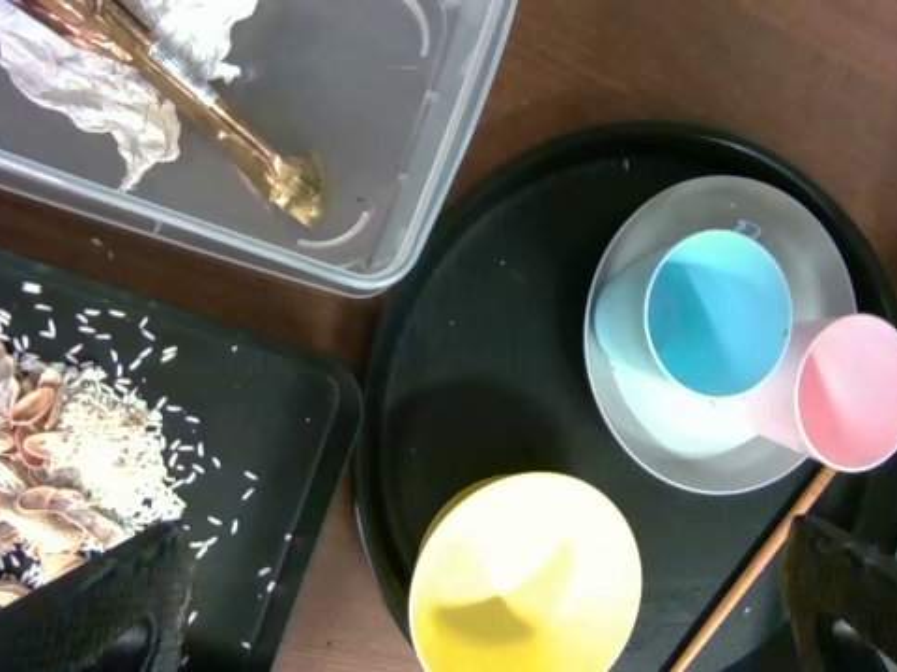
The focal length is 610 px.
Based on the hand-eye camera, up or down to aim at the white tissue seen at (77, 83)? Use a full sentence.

Pointing the TCP at the white tissue seen at (77, 83) means moving it in the image up.

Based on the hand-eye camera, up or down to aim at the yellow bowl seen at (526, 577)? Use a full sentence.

Pointing the TCP at the yellow bowl seen at (526, 577) means moving it in the image down.

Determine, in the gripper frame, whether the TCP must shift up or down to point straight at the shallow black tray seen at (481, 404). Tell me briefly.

You'd move down.

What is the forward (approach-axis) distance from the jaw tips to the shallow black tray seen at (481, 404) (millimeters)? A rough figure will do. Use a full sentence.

The approach depth from the fingertips to the shallow black tray seen at (481, 404) is about 218 millimetres.

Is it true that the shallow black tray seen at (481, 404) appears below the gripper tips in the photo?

No.

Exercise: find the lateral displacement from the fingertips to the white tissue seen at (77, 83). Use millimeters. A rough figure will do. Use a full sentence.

The left/right displacement of the white tissue seen at (77, 83) relative to the tool tip is 188 millimetres left.

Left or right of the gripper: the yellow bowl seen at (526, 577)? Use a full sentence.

For alignment with the yellow bowl seen at (526, 577), the direction of travel is right.

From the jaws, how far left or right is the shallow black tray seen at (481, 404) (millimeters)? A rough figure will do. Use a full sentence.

The off-center distance of the shallow black tray seen at (481, 404) from the gripper centerline is 7 millimetres left.

